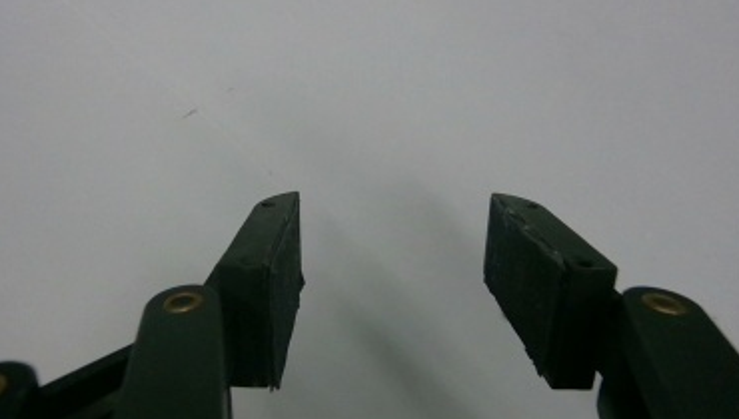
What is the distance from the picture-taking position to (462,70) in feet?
0.625

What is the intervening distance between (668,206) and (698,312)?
0.424 ft

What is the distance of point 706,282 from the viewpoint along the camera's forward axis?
0.538 feet

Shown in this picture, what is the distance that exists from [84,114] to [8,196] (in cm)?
3.9

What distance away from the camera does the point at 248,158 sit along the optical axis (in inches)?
6.40

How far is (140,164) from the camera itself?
157 millimetres

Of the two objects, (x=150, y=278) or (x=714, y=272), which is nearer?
(x=150, y=278)

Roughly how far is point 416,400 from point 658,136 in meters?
0.151

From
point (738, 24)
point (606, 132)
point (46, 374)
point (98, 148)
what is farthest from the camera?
point (738, 24)

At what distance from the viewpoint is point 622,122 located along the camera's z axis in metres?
0.189

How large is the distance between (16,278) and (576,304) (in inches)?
6.38

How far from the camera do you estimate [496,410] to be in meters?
0.139

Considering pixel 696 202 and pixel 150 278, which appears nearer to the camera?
pixel 150 278

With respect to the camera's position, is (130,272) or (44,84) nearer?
(130,272)

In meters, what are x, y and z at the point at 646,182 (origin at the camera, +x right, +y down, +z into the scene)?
(0.112, -0.011, 0.178)

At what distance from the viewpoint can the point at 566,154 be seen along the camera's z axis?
179 millimetres

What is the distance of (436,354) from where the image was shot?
0.470ft

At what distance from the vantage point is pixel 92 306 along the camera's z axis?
0.136 m

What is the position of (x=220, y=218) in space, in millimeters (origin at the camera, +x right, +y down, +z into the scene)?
(-53, 3, 153)

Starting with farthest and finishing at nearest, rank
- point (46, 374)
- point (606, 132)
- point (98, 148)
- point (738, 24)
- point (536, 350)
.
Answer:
point (738, 24) > point (606, 132) > point (98, 148) > point (46, 374) > point (536, 350)

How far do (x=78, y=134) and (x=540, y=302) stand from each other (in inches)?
6.59

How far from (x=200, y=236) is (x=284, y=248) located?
80 millimetres

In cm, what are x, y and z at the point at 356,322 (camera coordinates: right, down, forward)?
(-0.4, 3.7, 14.4)
